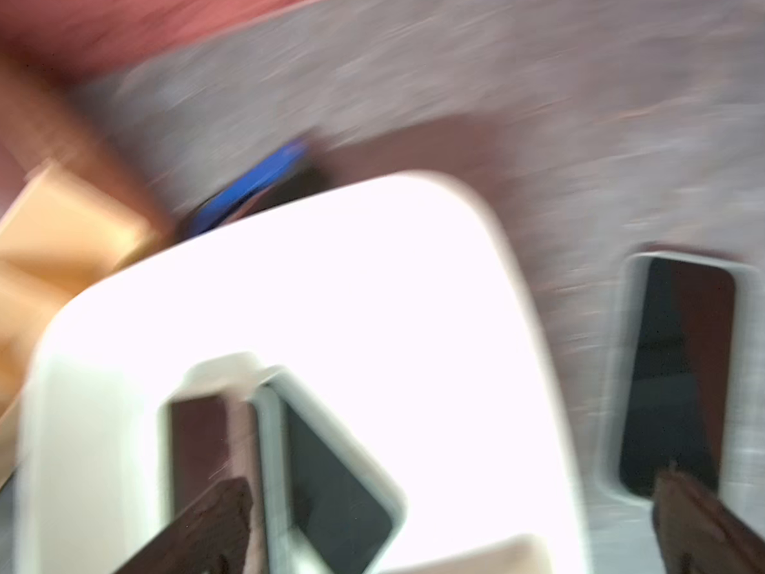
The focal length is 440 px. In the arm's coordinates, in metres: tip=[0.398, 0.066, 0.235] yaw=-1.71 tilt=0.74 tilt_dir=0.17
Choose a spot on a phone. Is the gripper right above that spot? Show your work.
Phone: pixel (675, 368)
Spot straight below the gripper: (521, 427)
Gap right in the picture ~ 0.094 m
Gap up in the picture ~ 0.029 m
Picture right, in the arm's axes = (cos(yaw), sin(yaw)) = (cos(-1.71), sin(-1.71)) = (-0.139, -0.990)
Picture up, in the arm's axes = (-sin(yaw), cos(yaw)) = (0.990, -0.139)
Move = gap right * picture right + gap up * picture up = 0.094 * (-0.139, -0.990) + 0.029 * (0.990, -0.139) = (0.016, -0.097) m
Goal = tip + move = (0.398, 0.066) + (0.016, -0.097) = (0.414, -0.031) m
Distance to move = sqrt(0.016**2 + (-0.097)**2) = 0.098 m
Lined up (within 0.02 m)? 0.098 >= 0.02, so no
